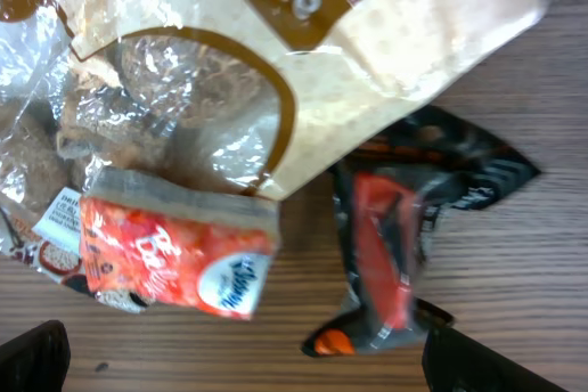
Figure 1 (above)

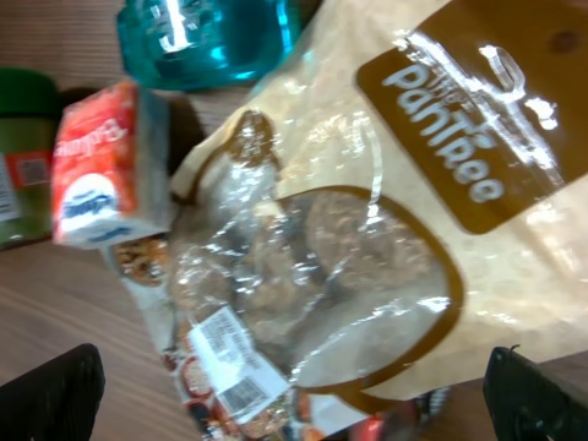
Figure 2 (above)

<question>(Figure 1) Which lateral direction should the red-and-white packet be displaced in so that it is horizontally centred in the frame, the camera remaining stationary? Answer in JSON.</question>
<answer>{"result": "right"}</answer>
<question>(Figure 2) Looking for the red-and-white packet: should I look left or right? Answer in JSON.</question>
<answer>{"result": "left"}</answer>
